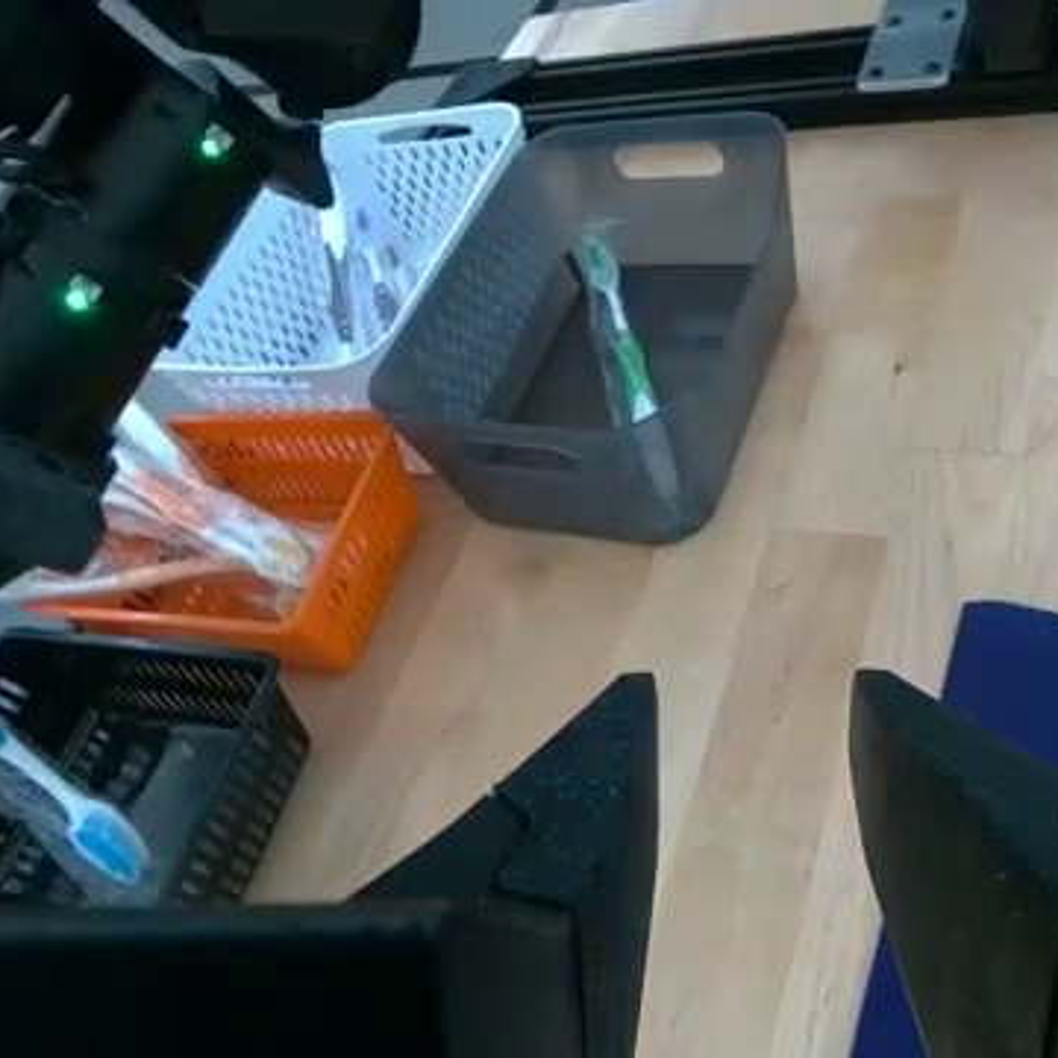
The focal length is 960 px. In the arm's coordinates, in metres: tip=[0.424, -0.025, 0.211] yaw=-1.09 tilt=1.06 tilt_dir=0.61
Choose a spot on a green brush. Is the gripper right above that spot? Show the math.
Green brush: pixel (618, 327)
Spot straight below the gripper: below the picture
Gap right in the picture: about -0.075 m
Gap up in the picture: about 0.325 m
Picture right, in the arm's axes = (cos(yaw), sin(yaw)) = (cos(-1.09), sin(-1.09)) = (0.462, -0.887)
Picture up, in the arm's axes = (-sin(yaw), cos(yaw)) = (0.887, 0.462)
Move = gap right * picture right + gap up * picture up = -0.075 * (0.462, -0.887) + 0.325 * (0.887, 0.462) = (0.254, 0.217) m
Goal = tip + move = (0.424, -0.025) + (0.254, 0.217) = (0.678, 0.192) m
Length of the move = sqrt(0.254^2 + 0.217^2) = 0.334 m
Lined up (within 0.02 m)? 0.334 >= 0.02, so no
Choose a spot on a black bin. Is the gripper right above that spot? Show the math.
Black bin: pixel (254, 789)
Spot straight below the gripper: below the picture
Gap right in the picture: about -0.214 m
Gap up in the picture: about 0.102 m
Picture right, in the arm's axes = (cos(yaw), sin(yaw)) = (cos(-1.09), sin(-1.09)) = (0.462, -0.887)
Picture up, in the arm's axes = (-sin(yaw), cos(yaw)) = (0.887, 0.462)
Move = gap right * picture right + gap up * picture up = -0.214 * (0.462, -0.887) + 0.102 * (0.887, 0.462) = (-0.008, 0.237) m
Goal = tip + move = (0.424, -0.025) + (-0.008, 0.237) = (0.416, 0.212) m
Length of the move = sqrt((-0.008)^2 + 0.237^2) = 0.237 m
Lined up (within 0.02 m)? 0.237 >= 0.02, so no
